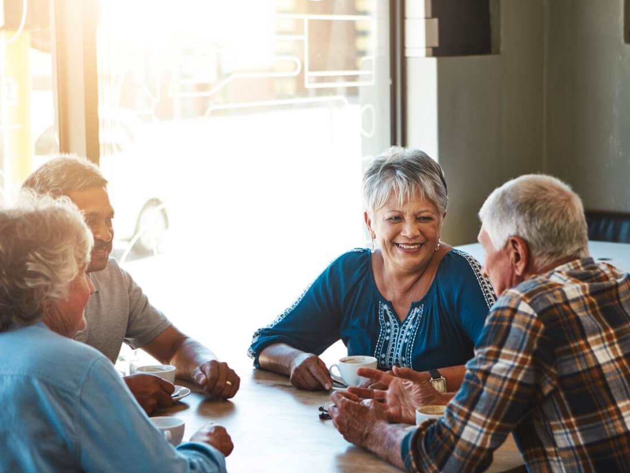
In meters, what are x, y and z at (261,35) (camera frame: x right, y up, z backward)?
(-0.21, 0.78, -4.20)

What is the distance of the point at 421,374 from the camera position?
2308 millimetres

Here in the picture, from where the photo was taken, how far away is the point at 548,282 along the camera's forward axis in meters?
1.84

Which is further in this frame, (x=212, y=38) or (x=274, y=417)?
(x=212, y=38)

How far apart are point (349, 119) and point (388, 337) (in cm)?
221

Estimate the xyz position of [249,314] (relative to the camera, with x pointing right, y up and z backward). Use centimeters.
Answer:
(-26, -31, -434)

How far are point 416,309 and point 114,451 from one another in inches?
43.9

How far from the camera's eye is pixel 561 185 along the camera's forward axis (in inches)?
77.9

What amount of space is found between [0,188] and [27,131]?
0.66 feet

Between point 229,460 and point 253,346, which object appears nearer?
point 229,460

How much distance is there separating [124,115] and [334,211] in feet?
4.40

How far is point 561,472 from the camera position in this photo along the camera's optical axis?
1842mm

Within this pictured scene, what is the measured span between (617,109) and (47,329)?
4.17 metres

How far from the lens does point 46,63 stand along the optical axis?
3.39m

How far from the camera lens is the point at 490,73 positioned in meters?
5.22

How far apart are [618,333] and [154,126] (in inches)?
89.6

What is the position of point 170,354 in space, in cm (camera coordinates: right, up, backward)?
(-36, -29, -268)

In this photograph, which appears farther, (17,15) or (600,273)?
(17,15)

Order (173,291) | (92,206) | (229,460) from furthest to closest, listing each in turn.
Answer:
(173,291), (92,206), (229,460)

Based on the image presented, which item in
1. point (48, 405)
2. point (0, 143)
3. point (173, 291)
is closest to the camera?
point (48, 405)

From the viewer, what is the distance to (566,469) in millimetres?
1828

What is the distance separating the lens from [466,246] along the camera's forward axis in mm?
4625

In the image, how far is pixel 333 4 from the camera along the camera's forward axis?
457 centimetres
